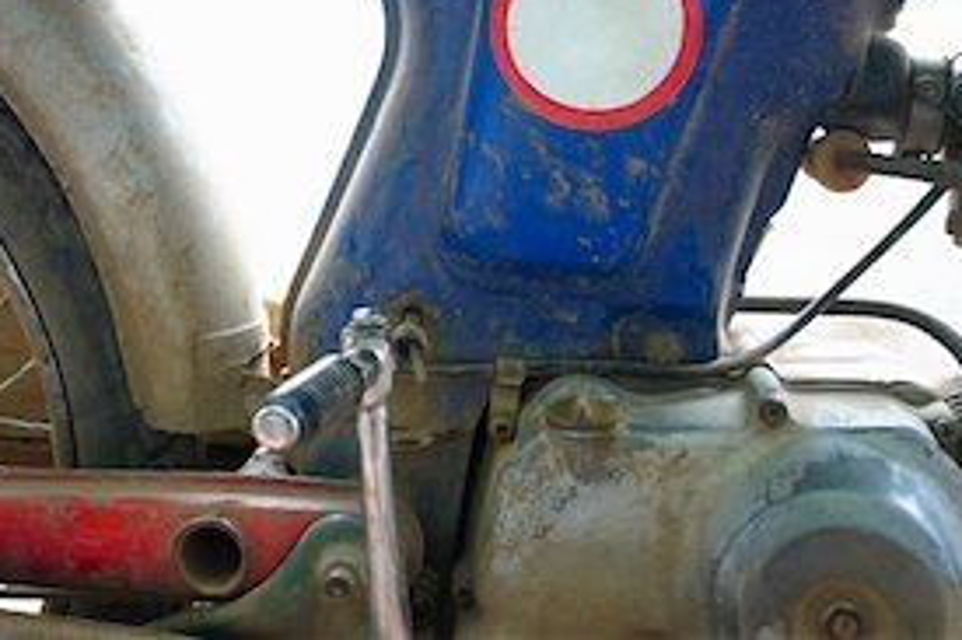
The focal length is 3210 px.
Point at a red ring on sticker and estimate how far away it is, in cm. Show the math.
Pixel: (596, 26)
Edges: (491, 26), (701, 26)
Apparent size = 701 - 491 = 210 px
Real size ≈ 9.7 cm
Distance from the camera = focal length × real size / apparent size = 3210 × 9.7 / 210 = 148.3 cm
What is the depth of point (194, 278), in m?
1.584
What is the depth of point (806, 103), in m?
1.507
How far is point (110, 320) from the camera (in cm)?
161.3
